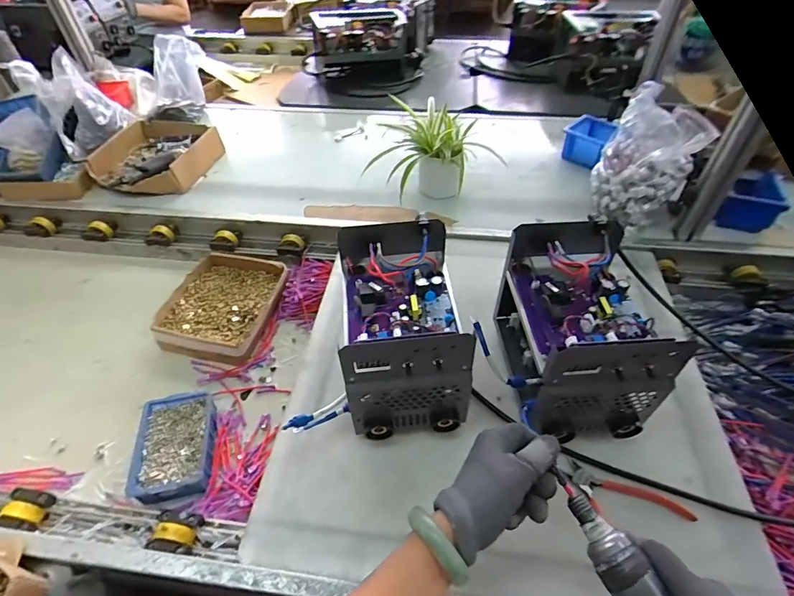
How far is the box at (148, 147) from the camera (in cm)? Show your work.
Edge pixels: (88, 156), (219, 160)
Physical size ≈ 32.0 cm
Apparent size = sqrt((219 - 88)^2 + (160 - 156)^2) = 131 px
Focal length ≈ 440 px
Distance = focal length * physical size / apparent size = 440 * 32.0 / 131 = 107.5 cm
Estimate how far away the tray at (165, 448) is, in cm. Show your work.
Edge pixels: (183, 393), (162, 503)
Physical size ≈ 16.5 cm
Apparent size = sqrt((183 - 162)^2 + (503 - 393)^2) = 112 px
Distance = focal length * physical size / apparent size = 440 * 16.5 / 112 = 64.8 cm
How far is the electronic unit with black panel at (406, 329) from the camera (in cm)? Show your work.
Edge pixels: (394, 222), (415, 430)
Physical size ≈ 28.3 cm
Apparent size = sqrt((415 - 394)^2 + (430 - 222)^2) = 209 px
Distance = focal length * physical size / apparent size = 440 * 28.3 / 209 = 59.6 cm
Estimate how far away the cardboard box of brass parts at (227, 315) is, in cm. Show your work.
Edge pixels: (170, 295), (271, 320)
Physical size ≈ 19.8 cm
Apparent size = sqrt((271 - 170)^2 + (320 - 295)^2) = 104 px
Distance = focal length * physical size / apparent size = 440 * 19.8 / 104 = 83.8 cm
